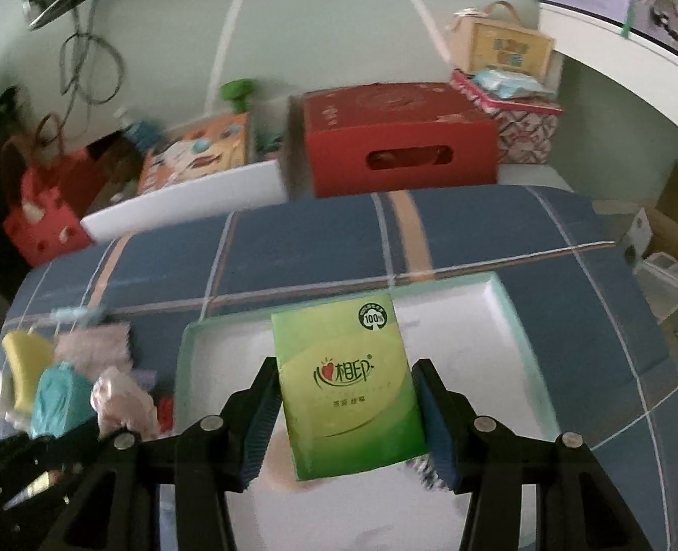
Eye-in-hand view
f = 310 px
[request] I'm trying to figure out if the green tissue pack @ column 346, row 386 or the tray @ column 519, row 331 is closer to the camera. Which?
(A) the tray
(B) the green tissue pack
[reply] B
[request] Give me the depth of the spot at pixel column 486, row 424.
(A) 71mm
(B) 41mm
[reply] A
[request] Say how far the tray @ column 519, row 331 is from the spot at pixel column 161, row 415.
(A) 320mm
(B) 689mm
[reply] A
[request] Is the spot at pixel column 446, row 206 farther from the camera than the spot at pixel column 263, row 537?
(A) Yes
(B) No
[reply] A
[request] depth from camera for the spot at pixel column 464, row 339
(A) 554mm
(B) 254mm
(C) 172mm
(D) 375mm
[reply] B
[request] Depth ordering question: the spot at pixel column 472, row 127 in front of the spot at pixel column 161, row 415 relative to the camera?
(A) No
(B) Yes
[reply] A
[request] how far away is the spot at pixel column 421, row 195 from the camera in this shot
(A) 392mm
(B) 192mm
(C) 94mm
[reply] A
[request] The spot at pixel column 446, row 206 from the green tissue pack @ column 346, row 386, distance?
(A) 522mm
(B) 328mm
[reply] B
